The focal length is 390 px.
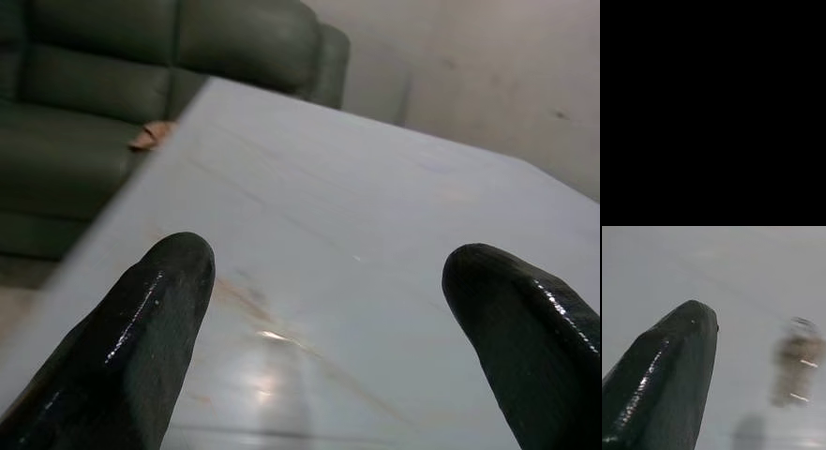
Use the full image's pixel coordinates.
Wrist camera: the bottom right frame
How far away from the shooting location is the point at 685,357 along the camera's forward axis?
7.9 cm

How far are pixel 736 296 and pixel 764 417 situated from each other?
5.95 inches

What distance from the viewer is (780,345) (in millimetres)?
269

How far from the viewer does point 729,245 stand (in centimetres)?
45.5

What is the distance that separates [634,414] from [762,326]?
0.770 feet

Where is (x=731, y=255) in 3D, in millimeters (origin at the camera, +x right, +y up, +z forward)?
(18, 92, 429)

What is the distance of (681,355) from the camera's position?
0.255 ft

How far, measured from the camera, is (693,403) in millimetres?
87

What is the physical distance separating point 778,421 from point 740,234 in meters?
0.32

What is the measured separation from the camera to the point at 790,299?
0.33 meters

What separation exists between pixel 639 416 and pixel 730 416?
0.534 ft

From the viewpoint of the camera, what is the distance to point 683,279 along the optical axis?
1.269 feet

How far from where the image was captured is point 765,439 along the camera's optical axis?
0.678 feet

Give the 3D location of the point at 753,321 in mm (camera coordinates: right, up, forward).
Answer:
(31, 13, 301)
